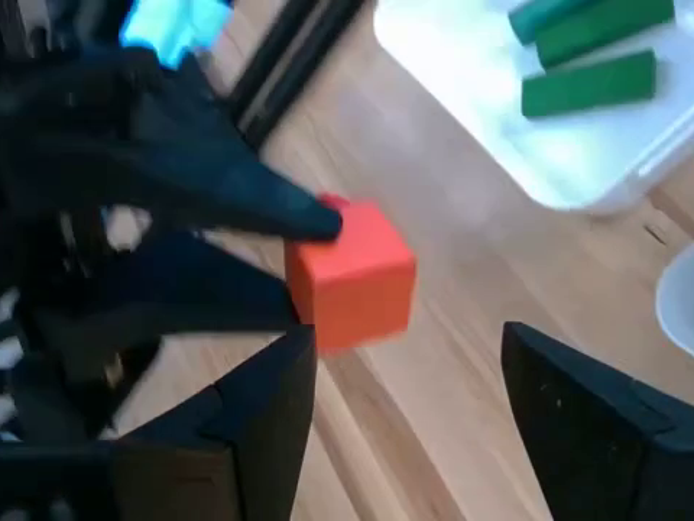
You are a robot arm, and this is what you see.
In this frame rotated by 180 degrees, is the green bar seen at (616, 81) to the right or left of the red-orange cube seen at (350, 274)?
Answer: Left.
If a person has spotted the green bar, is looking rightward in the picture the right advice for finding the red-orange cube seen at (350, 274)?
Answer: No.
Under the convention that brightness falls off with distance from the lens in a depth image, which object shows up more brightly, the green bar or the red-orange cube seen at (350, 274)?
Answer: The red-orange cube.
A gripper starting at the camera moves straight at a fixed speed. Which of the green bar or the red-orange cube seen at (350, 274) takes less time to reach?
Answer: The red-orange cube.
